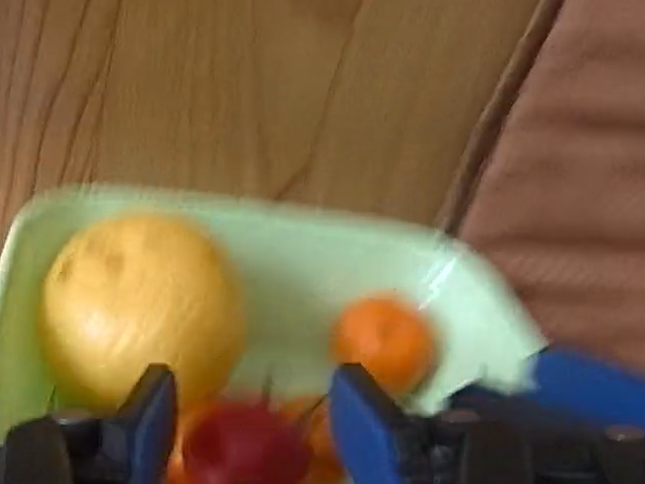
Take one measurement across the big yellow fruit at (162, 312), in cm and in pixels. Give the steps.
Real span ≈ 6.0 cm
Edge pixels: (38, 311), (245, 313)
Span in pixels = √((245 - 38)² + (313 - 311)²) = 207 px
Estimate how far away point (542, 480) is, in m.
0.093
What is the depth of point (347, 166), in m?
0.317
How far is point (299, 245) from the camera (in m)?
0.268
